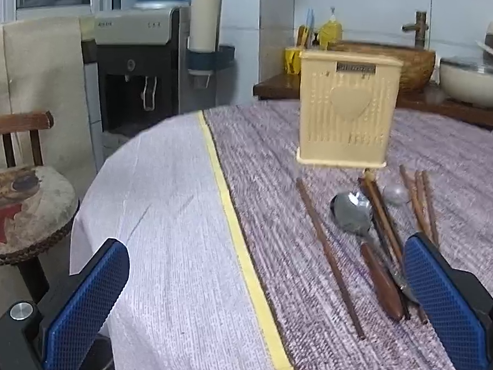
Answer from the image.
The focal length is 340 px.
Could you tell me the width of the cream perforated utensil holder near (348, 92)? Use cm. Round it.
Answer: 13 cm
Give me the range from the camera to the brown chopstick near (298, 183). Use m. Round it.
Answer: 0.42 m
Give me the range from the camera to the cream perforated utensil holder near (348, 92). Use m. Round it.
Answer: 0.44 m
